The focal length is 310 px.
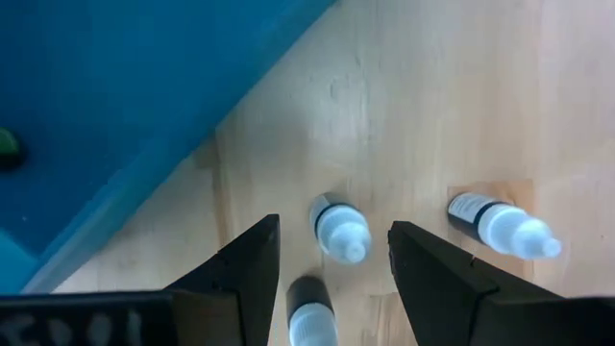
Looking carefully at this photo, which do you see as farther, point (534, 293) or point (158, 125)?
point (158, 125)

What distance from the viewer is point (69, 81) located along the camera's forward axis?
0.397 ft

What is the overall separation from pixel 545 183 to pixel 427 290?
0.108m

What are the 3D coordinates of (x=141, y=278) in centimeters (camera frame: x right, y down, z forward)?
(-7.3, 4.4, 13.3)

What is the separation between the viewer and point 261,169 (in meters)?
0.133

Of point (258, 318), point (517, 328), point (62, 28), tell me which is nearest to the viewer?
point (517, 328)

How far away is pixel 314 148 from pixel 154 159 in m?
0.074

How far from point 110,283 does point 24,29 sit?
0.105 metres

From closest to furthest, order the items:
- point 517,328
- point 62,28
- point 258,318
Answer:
point 517,328, point 258,318, point 62,28

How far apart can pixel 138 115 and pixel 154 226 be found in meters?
0.046

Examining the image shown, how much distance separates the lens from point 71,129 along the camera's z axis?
12.3 cm

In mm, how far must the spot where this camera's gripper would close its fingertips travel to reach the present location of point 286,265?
41

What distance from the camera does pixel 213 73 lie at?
125mm

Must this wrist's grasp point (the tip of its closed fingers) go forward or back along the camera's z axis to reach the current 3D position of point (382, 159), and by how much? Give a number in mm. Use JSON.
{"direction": "forward", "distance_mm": 27}

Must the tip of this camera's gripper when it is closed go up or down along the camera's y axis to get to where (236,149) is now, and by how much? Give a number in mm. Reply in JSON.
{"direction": "up", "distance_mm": 30}

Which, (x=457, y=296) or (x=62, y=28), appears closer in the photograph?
(x=457, y=296)

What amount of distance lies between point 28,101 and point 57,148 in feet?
0.067

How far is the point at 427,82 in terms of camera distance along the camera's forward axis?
135 millimetres

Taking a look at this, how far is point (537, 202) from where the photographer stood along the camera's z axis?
0.479 feet

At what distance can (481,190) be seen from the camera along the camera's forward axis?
0.143 metres

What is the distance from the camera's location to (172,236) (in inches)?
5.22

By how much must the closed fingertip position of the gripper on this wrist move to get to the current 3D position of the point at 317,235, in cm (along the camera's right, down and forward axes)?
(-0.7, 0.2, 0.1)

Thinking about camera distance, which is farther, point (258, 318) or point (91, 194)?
point (91, 194)

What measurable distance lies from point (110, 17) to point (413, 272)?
0.468 feet

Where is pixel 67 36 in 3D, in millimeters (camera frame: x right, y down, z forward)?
(-94, -54, 119)

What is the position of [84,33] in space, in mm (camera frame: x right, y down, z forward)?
(-88, -56, 120)

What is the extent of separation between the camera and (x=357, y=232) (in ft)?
0.313
